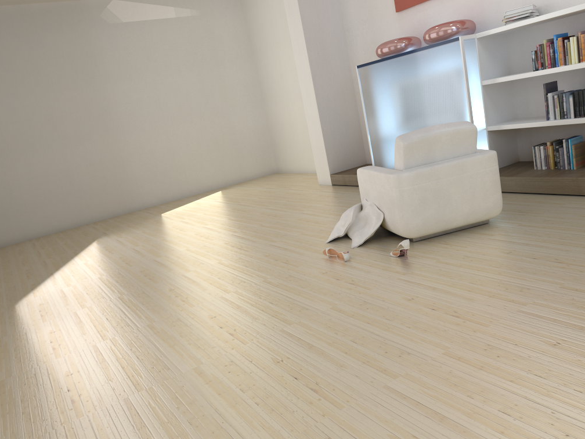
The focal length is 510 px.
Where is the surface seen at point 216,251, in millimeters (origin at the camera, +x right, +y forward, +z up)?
(-749, 5092, -313)

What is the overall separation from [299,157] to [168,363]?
707 centimetres

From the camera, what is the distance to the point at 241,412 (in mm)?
2211

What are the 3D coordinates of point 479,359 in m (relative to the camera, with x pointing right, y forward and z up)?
(0.81, 2.24, -0.61)

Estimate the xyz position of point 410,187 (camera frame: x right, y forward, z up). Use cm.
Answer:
(89, 388, 24)

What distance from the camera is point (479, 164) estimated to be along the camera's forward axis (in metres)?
3.95

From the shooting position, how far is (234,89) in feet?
32.5

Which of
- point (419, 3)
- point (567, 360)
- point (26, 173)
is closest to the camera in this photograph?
point (567, 360)

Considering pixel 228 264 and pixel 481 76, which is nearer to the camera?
pixel 228 264

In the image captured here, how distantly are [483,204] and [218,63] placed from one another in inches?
275

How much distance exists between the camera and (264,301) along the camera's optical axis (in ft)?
11.4

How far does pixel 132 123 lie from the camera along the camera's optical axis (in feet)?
29.5

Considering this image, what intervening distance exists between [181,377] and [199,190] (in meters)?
7.32

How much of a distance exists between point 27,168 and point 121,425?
7101mm

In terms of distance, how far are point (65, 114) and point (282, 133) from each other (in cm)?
380

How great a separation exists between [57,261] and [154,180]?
3.32m

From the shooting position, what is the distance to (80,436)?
2.28 meters

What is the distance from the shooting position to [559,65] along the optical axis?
4558 mm

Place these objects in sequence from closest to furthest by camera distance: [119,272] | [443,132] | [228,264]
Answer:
[443,132] < [228,264] < [119,272]

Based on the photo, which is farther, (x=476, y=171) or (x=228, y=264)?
(x=228, y=264)

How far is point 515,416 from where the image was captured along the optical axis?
1.83m

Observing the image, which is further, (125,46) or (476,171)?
(125,46)

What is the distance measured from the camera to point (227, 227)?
6127mm
